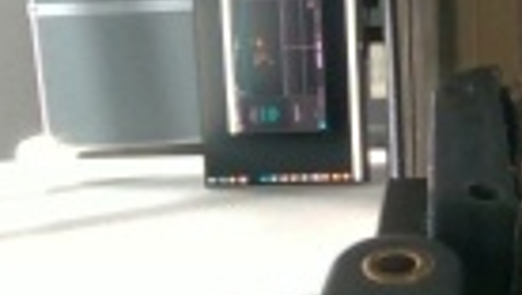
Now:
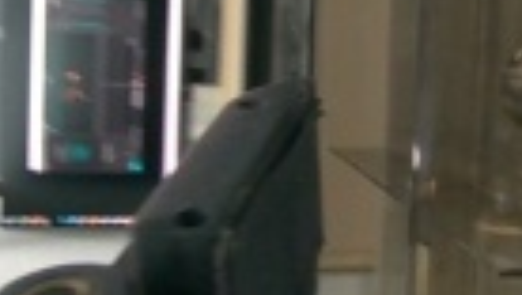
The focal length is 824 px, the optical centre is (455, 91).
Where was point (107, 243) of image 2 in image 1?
[308, 201]
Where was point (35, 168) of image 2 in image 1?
[234, 130]
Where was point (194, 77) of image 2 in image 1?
[372, 36]
